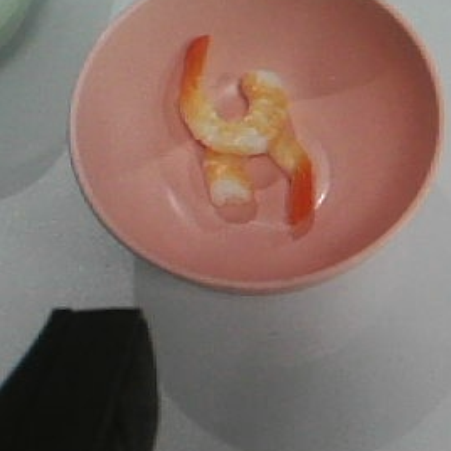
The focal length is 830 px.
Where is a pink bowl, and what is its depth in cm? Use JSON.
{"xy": [352, 64], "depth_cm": 33.8}
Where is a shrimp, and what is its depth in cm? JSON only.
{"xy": [236, 137], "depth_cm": 33.4}
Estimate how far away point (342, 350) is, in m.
0.318
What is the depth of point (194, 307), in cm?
32.7
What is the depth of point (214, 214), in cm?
33.2
